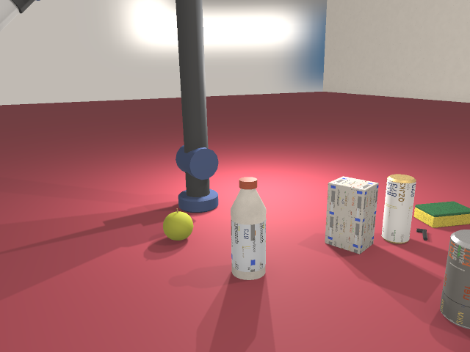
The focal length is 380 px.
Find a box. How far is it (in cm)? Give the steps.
Position in the image: (351, 213)
Edges: (347, 250), (353, 178)
Span in the image = sqrt((353 - 347)^2 + (250 - 178)^2) = 72 px
Real span ≈ 14.2 cm
Distance = focal length * real span / span in the image = 380 * 14.2 / 72 = 74.9 cm
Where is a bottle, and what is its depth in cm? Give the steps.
Position in the image: (248, 232)
Edges: (248, 177), (248, 279)
Span in the image = 279 - 177 = 102 px
Real span ≈ 17.5 cm
Distance = focal length * real span / span in the image = 380 * 17.5 / 102 = 65.2 cm
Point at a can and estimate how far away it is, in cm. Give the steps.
Position in the image: (398, 208)
Edges: (394, 242), (402, 174)
Span in the image = sqrt((402 - 394)^2 + (242 - 174)^2) = 68 px
Real span ≈ 13.8 cm
Distance = focal length * real span / span in the image = 380 * 13.8 / 68 = 77.1 cm
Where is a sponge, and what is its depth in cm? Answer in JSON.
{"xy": [443, 214], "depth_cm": 83.7}
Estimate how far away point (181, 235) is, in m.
0.777
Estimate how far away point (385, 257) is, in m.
0.715
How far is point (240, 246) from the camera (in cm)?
63.4
